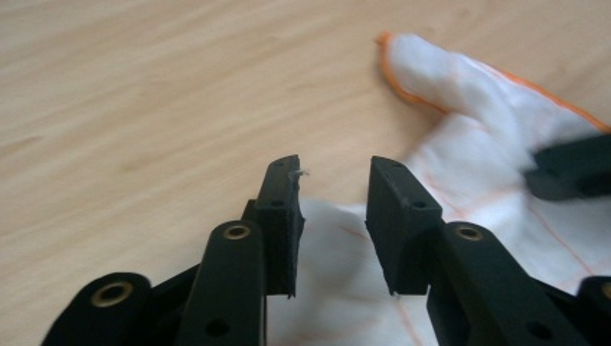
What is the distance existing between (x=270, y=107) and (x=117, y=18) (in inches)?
6.66

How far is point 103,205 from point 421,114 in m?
0.20

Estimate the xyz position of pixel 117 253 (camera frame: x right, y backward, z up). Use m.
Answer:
(-0.091, -0.152, -0.039)

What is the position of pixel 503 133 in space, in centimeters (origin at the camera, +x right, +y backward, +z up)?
(10.9, -16.9, 2.1)

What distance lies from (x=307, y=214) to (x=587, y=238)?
0.15 meters

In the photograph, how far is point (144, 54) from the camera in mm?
235

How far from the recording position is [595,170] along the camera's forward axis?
0.12m

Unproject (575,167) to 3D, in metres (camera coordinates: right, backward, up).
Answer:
(0.114, -0.130, 0.002)

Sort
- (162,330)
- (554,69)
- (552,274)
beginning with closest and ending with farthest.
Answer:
1. (162,330)
2. (552,274)
3. (554,69)

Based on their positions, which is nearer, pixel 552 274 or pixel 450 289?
pixel 450 289

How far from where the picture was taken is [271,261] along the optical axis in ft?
0.27

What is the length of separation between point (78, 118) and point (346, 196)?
0.18 metres

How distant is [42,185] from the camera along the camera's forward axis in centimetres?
17.2

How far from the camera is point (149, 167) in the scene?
179 mm

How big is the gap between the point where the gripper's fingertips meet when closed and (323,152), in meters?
0.08

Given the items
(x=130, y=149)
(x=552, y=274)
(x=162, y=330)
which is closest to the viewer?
(x=162, y=330)

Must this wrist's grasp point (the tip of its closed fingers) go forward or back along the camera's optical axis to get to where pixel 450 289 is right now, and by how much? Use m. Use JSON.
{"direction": "back", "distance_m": 0.048}

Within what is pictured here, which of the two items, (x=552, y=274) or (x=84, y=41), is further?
(x=84, y=41)

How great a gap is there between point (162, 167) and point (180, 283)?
129 millimetres

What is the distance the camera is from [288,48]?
0.24 m

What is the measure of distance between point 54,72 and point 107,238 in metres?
0.15

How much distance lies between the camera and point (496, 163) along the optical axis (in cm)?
16.3

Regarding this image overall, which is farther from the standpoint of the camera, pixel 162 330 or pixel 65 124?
pixel 65 124

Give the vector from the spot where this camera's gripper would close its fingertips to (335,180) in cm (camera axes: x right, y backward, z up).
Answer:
(0.7, -6.4, 0.2)

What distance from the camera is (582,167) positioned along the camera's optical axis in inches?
5.04

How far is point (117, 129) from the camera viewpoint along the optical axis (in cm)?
19.4

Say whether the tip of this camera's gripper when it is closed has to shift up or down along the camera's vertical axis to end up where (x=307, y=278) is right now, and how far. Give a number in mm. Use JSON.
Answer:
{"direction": "down", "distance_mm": 43}
